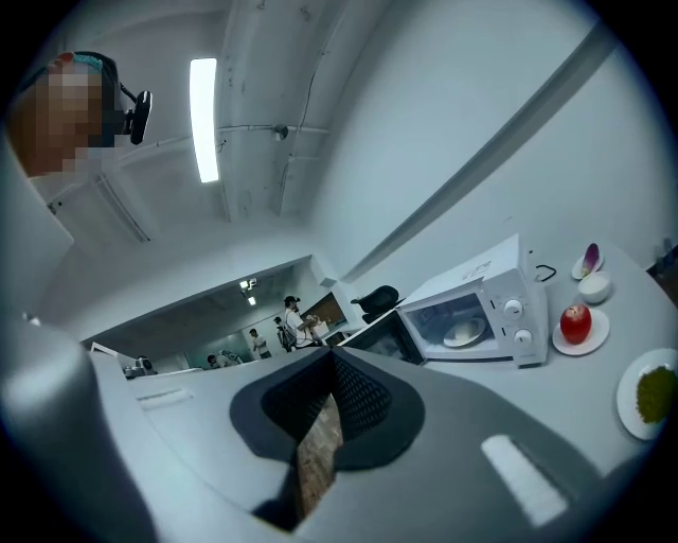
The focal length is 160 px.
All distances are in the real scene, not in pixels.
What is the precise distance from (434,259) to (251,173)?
2.613m

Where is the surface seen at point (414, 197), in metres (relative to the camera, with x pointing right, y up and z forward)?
(0.676, 0.633, 1.262)

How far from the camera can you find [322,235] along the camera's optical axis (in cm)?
268.9

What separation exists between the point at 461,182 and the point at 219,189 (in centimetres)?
298.3

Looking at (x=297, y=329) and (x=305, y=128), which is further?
(x=297, y=329)

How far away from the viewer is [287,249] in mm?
2684

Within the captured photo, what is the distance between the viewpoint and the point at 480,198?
931 mm

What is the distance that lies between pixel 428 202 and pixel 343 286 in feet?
6.042

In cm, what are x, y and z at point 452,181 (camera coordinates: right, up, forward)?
(93.4, 71.4, 104.1)

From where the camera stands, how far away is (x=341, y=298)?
9.011 feet

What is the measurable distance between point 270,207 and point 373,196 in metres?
2.107

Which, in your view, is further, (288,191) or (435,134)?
(288,191)

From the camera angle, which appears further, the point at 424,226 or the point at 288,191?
the point at 288,191

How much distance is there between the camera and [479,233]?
1.025m

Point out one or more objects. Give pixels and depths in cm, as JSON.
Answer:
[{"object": "plate", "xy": [465, 334], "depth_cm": 42.7}]

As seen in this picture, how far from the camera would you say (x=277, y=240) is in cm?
267.6

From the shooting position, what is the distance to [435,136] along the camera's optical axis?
2.941ft

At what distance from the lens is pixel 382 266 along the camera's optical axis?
203.1 cm
